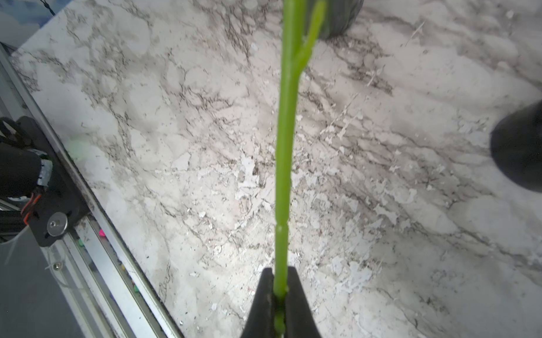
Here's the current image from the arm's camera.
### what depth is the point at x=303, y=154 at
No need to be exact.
Estimated at 26 centimeters.

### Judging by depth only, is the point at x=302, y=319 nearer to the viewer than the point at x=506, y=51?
Yes

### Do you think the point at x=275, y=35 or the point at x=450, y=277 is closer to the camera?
the point at x=450, y=277

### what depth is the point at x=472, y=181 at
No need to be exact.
Roughly 22 centimeters.

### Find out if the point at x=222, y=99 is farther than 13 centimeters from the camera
Yes

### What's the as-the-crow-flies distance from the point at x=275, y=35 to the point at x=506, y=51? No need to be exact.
That's roughly 30 centimeters.

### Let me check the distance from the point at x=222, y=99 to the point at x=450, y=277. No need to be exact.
Best guess: 34 centimeters.

